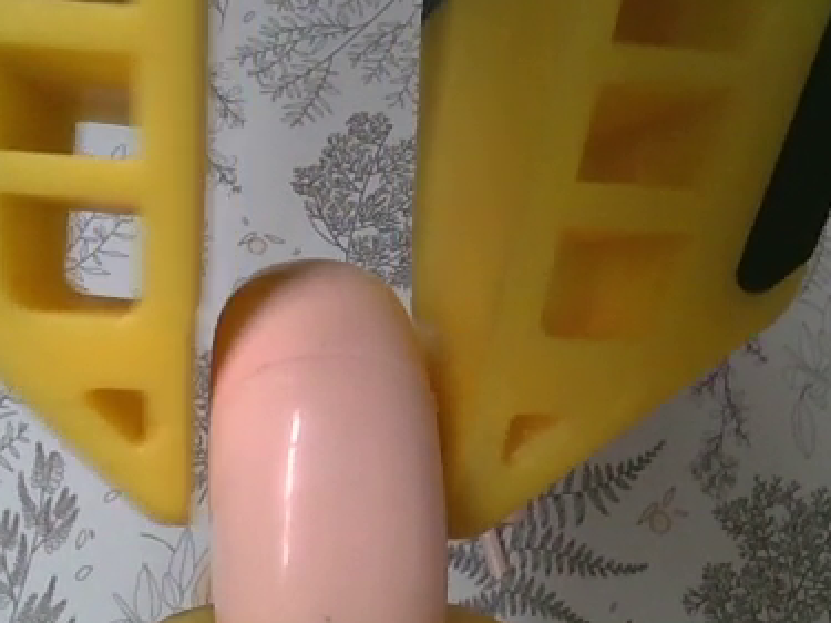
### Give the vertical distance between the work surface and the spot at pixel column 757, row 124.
Its height is 23.3 cm.

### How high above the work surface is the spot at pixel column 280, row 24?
It's 0.0 cm up.

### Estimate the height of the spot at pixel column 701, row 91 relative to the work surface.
Its height is 23.4 cm.

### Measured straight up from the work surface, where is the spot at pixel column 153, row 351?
It's 21.9 cm up.

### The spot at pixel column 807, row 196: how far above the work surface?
It's 23.0 cm up.

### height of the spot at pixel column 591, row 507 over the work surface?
It's 0.0 cm up.

